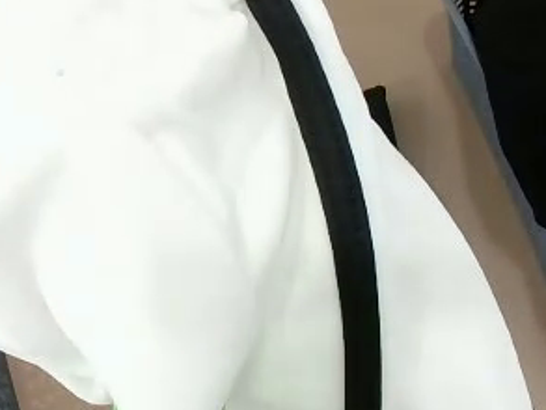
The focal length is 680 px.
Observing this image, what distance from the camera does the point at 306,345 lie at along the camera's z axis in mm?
149

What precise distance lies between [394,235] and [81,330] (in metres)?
0.082

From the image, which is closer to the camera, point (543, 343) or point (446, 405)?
point (446, 405)

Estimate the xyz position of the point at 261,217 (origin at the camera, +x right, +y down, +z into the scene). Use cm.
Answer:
(-0.2, 0.2, 13.7)

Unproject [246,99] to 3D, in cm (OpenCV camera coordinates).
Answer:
(-0.5, -2.2, 13.9)

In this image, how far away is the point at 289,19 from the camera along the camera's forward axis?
144 millimetres

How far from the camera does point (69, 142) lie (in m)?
0.116

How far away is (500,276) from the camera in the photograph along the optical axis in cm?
48.3

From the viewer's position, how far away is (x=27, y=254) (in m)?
0.117

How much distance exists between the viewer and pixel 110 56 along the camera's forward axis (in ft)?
0.409

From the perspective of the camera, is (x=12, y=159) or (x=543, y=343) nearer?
(x=12, y=159)

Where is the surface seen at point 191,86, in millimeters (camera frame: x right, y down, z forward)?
(-16, -23, 129)

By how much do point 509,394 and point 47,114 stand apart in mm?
145

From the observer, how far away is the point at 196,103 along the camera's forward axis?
0.130m

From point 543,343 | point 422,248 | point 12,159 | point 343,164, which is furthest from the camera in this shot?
point 543,343

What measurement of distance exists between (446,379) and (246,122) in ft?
0.284

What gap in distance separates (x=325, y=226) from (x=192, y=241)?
37 mm

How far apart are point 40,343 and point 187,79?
0.194ft

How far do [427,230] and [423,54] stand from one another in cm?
38.3

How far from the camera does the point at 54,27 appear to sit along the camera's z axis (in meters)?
0.124

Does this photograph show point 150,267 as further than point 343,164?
No

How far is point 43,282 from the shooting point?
11.7cm

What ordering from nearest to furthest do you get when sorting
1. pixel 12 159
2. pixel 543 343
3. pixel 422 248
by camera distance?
pixel 12 159, pixel 422 248, pixel 543 343
